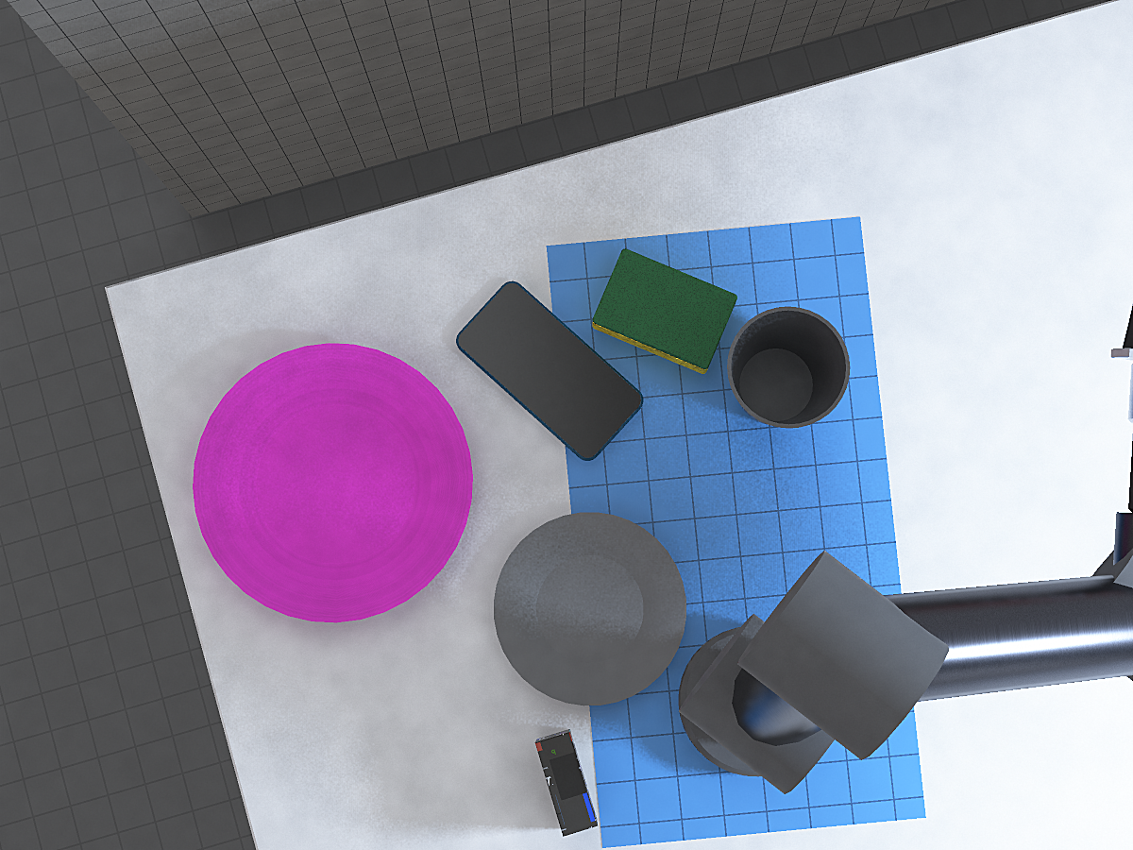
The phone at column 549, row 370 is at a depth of 1.72 meters.
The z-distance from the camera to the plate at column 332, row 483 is 1.72 meters.
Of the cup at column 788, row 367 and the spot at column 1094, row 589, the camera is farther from the cup at column 788, row 367.
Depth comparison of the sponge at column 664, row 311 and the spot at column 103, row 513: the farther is the spot at column 103, row 513.
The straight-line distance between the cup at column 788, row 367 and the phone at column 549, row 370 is 0.19 meters.
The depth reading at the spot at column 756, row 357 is 1.73 meters.
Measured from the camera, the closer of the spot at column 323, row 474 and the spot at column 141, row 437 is the spot at column 323, row 474.
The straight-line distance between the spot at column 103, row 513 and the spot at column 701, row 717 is 1.19 meters.
